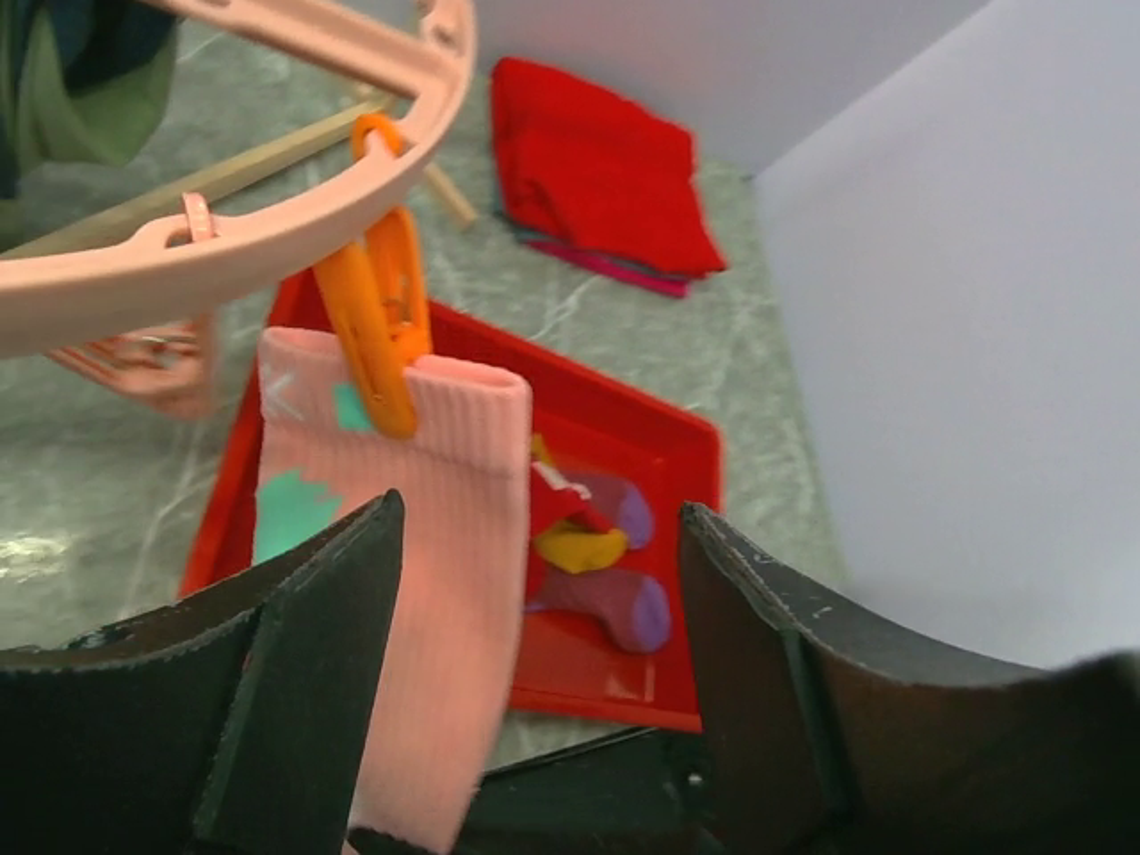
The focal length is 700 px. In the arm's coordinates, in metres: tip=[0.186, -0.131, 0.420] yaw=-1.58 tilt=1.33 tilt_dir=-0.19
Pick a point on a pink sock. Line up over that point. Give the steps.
Pink sock: pixel (428, 535)
Where the gripper would land: (196, 647)
Gap right in the picture ≈ 0.008 m
Gap up in the picture ≈ 0.012 m
Picture right, in the arm's axes = (cos(yaw), sin(yaw)) = (cos(-1.58), sin(-1.58)) = (-0.009, -1.000)
Picture up, in the arm's axes = (-sin(yaw), cos(yaw)) = (1.000, -0.009)
Move = gap right * picture right + gap up * picture up = 0.008 * (-0.009, -1.000) + 0.012 * (1.000, -0.009) = (0.012, -0.008) m
Goal = tip + move = (0.186, -0.131) + (0.012, -0.008) = (0.198, -0.139) m
Length of the move = sqrt(0.012^2 + (-0.008)^2) = 0.014 m
Lined up before moving (within 0.02 m)? 0.014 < 0.02, so yes
